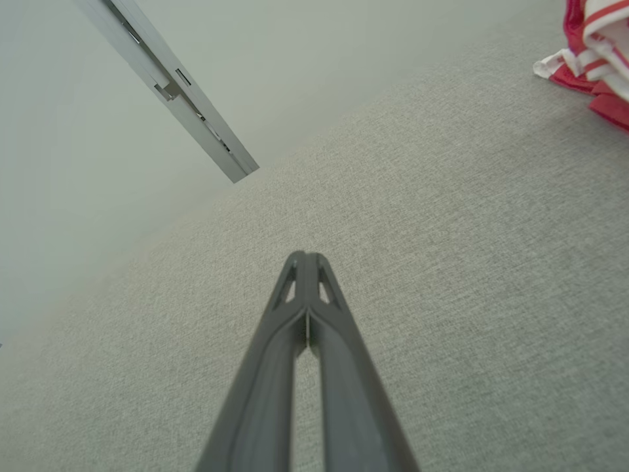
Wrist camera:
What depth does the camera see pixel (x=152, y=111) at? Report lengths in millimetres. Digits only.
630
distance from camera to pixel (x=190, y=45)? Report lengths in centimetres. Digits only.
57.5
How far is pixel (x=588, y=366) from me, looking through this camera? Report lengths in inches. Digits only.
5.0
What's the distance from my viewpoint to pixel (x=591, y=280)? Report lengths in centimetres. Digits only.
14.6
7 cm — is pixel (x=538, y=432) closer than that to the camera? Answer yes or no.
no
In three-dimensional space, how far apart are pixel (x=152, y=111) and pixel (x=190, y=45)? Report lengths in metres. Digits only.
0.151
